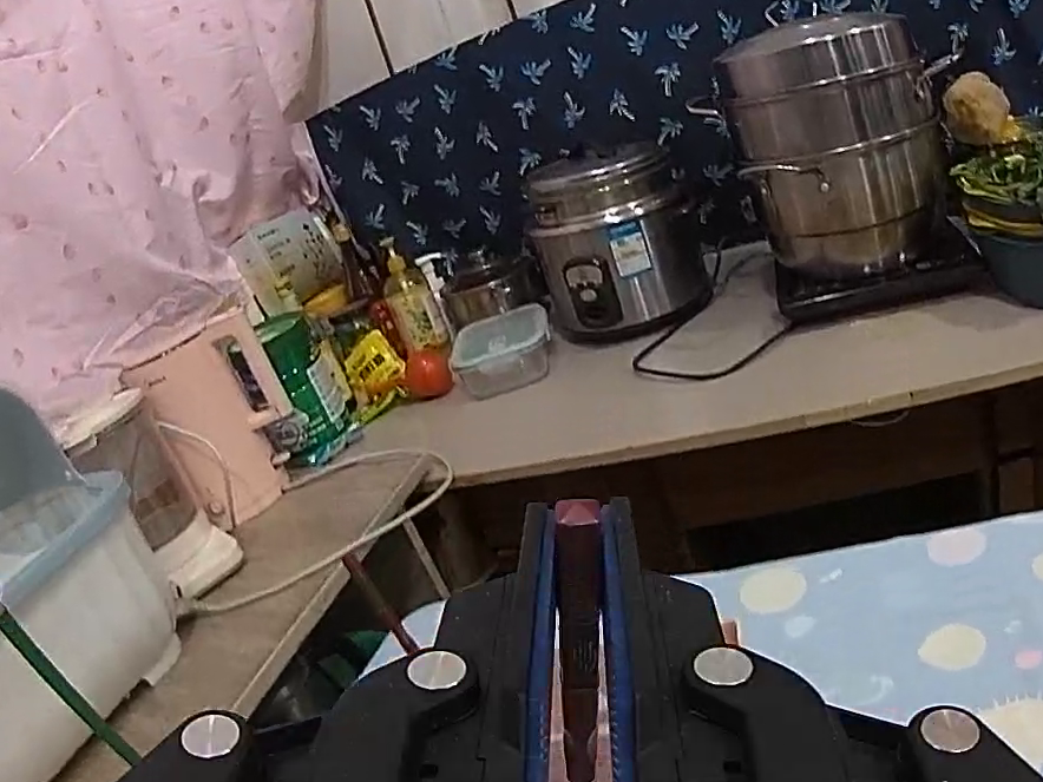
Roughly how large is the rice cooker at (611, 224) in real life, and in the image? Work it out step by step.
Real span ≈ 27.1 cm
Endpoints: (597, 151), (632, 334)
Span in the image = √((632 − 597)² + (334 − 151)²) = 186 px
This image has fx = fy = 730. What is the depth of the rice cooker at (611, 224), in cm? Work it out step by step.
Distance = focal length × real span / span in the image = 730 × 27.1 / 186 = 106.4 cm
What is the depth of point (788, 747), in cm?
6.1
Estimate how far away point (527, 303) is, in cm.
125.6
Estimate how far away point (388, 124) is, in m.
1.34
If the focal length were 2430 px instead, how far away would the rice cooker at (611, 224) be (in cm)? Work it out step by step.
Distance = focal length × real span / span in the image = 2430 × 27.1 / 186 = 354.0 cm
